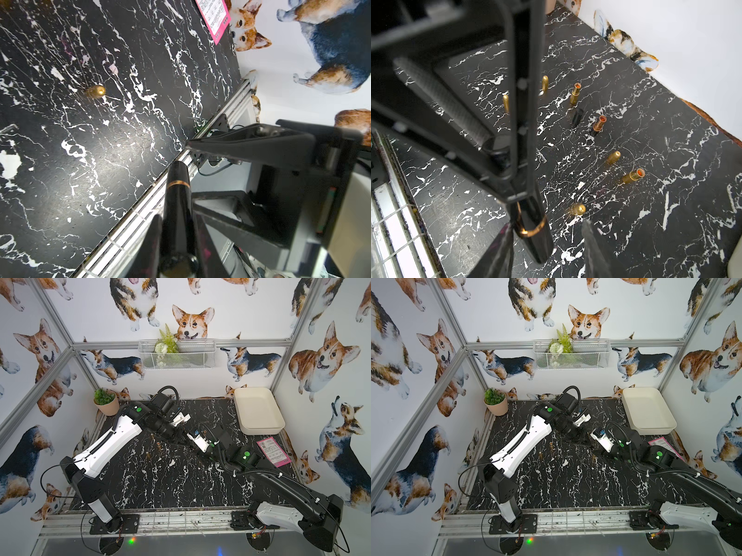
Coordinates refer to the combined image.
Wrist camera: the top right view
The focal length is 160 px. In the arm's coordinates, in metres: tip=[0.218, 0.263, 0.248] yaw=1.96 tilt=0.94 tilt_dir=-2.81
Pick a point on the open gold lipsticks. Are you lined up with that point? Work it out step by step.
Open gold lipsticks: pixel (633, 176)
Where the gripper would land, going straight down: (550, 229)
Gap right in the picture ~ 0.189 m
Gap up in the picture ~ 0.088 m
Picture right, in the arm's axes = (cos(yaw), sin(yaw)) = (cos(1.96), sin(1.96)) = (-0.379, 0.925)
Picture up, in the arm's axes = (-sin(yaw), cos(yaw)) = (-0.925, -0.379)
Move = gap right * picture right + gap up * picture up = 0.189 * (-0.379, 0.925) + 0.088 * (-0.925, -0.379) = (-0.153, 0.141) m
New position = tip + move = (0.218, 0.263) + (-0.153, 0.141) = (0.065, 0.404) m
Distance to move = sqrt((-0.153)**2 + 0.141**2) = 0.208 m
Lined up (within 0.02 m)? 0.208 >= 0.02, so no
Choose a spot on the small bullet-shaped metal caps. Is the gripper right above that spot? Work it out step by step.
Small bullet-shaped metal caps: pixel (577, 209)
Where the gripper would land, going straight down: (550, 229)
Gap right in the picture ~ 0.060 m
Gap up in the picture ~ 0.026 m
Picture right, in the arm's axes = (cos(yaw), sin(yaw)) = (cos(1.96), sin(1.96)) = (-0.379, 0.925)
Picture up, in the arm's axes = (-sin(yaw), cos(yaw)) = (-0.925, -0.379)
Move = gap right * picture right + gap up * picture up = 0.060 * (-0.379, 0.925) + 0.026 * (-0.925, -0.379) = (-0.047, 0.046) m
New position = tip + move = (0.218, 0.263) + (-0.047, 0.046) = (0.171, 0.309) m
Distance to move = sqrt((-0.047)**2 + 0.046**2) = 0.066 m
Lined up (within 0.02 m)? 0.066 >= 0.02, so no
